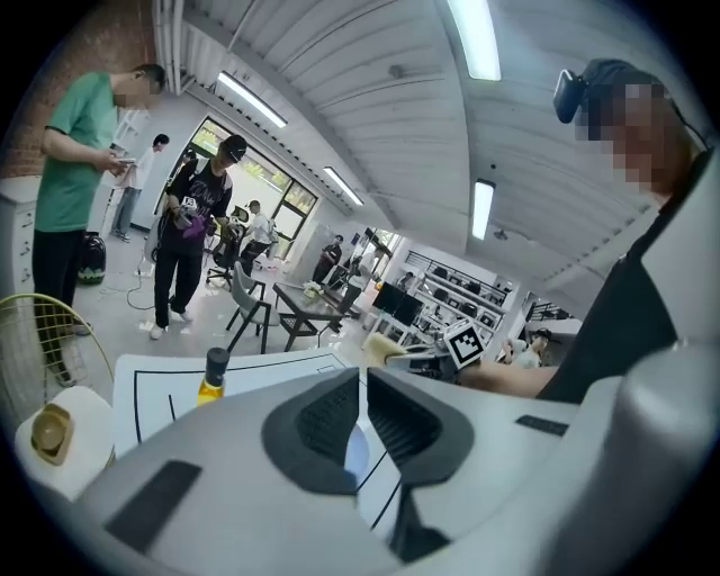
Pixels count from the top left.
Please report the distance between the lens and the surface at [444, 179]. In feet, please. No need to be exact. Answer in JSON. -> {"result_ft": 7}
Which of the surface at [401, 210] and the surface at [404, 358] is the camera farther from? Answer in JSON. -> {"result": "surface at [401, 210]"}
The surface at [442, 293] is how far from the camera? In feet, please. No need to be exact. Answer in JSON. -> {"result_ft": 11}
